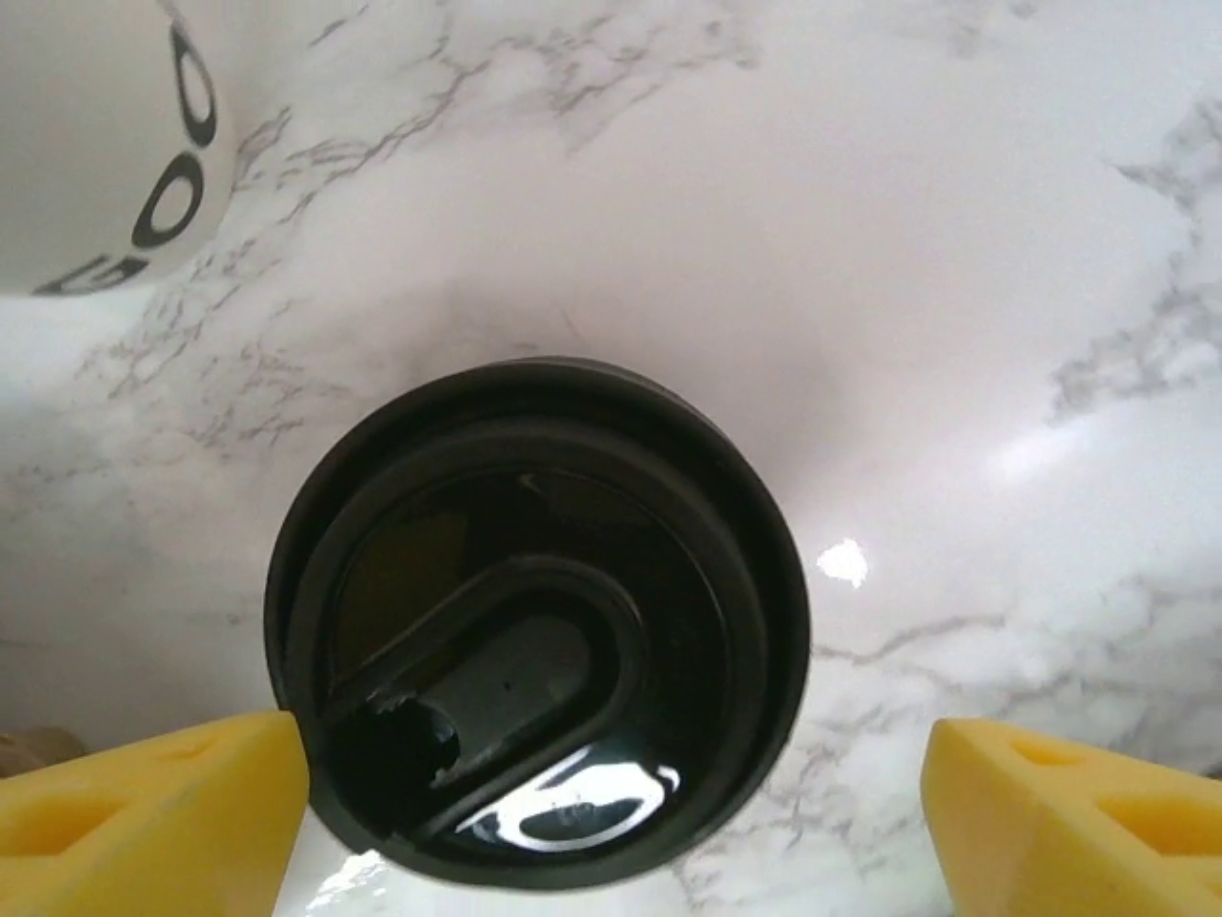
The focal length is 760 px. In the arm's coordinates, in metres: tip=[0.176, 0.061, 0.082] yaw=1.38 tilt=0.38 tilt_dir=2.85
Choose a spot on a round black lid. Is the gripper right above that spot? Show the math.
Round black lid: pixel (539, 619)
Where the gripper would land: (609, 686)
Error right in the image ≈ -0.011 m
Error up in the image ≈ 0.010 m
Image right, in the arm's axes = (cos(yaw), sin(yaw)) = (cos(1.38), sin(1.38)) = (0.190, 0.982)
Image up, in the arm's axes = (-sin(yaw), cos(yaw)) = (-0.982, 0.190)
Move = error right · image right + error up · image up = -0.011 · (0.190, 0.982) + 0.010 · (-0.982, 0.190) = (-0.012, -0.009) m
New position = tip + move = (0.176, 0.061) + (-0.012, -0.009) = (0.164, 0.052) m
Distance to move = √((-0.012)² + (-0.009)²) = 0.015 m
Lined up (within 0.02 m)? 0.015 < 0.02, so yes
